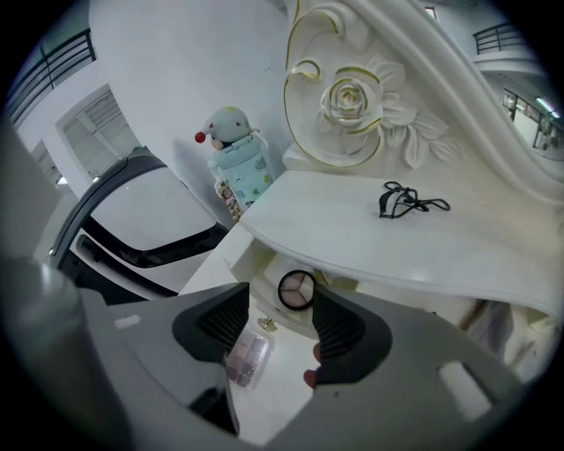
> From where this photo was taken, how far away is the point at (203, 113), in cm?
Approximately 25.4 centimetres.
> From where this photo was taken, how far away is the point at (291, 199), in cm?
Approximately 17.8 centimetres.
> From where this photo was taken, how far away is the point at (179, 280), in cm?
Approximately 34.6 centimetres.
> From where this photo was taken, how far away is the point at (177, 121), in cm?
Approximately 33.0 centimetres.
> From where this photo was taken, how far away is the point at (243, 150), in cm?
Approximately 17.5 centimetres.
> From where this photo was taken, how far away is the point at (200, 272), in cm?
Approximately 25.5 centimetres.
